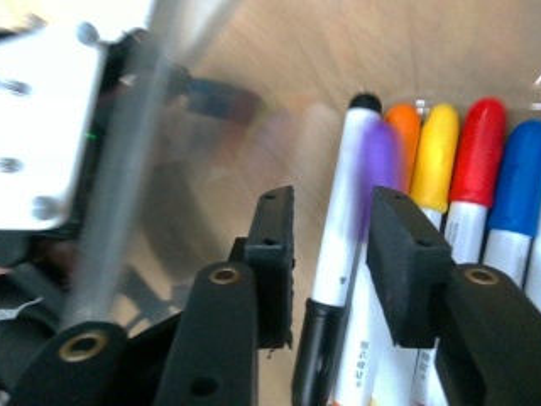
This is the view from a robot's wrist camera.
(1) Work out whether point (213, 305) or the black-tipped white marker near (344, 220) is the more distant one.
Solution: the black-tipped white marker near (344, 220)
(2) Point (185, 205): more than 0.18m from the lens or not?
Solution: yes
